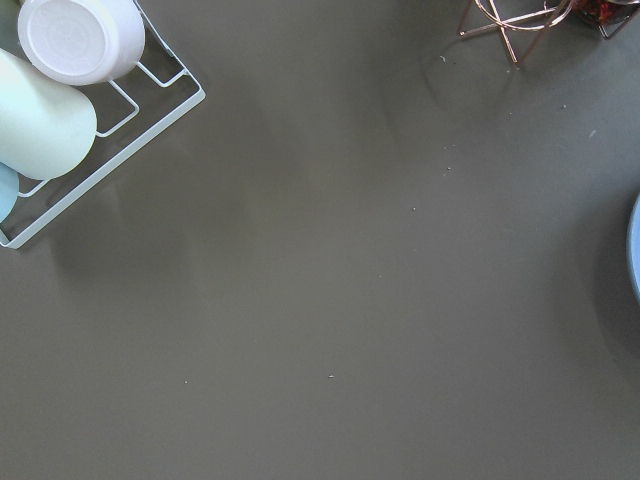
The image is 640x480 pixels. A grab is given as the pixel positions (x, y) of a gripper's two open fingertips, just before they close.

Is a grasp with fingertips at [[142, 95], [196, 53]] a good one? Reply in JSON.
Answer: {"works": true}

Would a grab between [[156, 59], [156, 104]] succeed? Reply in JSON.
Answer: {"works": true}

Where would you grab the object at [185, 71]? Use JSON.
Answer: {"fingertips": [[150, 95], [161, 17]]}

